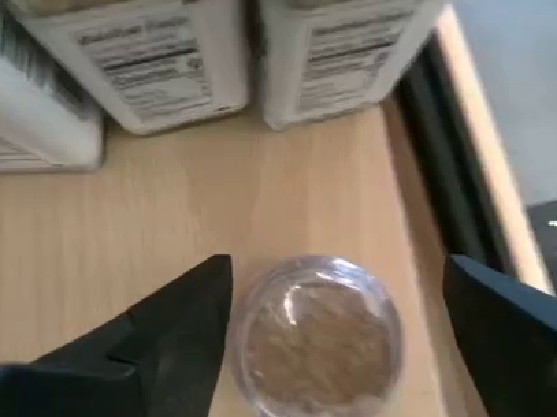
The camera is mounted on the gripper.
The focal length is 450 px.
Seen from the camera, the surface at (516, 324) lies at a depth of 7.5 centimetres.
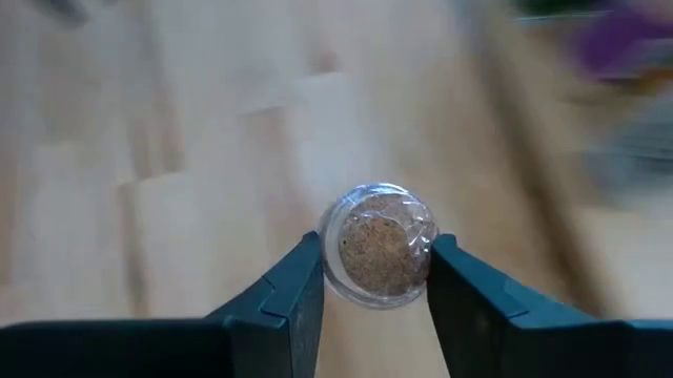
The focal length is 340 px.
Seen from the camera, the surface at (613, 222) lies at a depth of 21.0 centimetres.
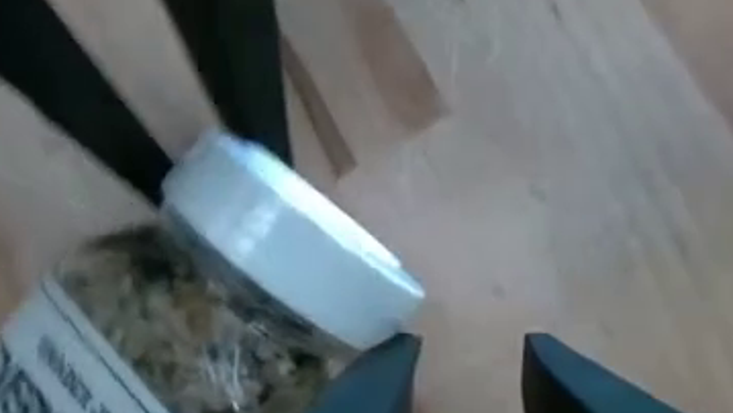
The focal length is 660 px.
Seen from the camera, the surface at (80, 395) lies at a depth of 8.9 centimetres.
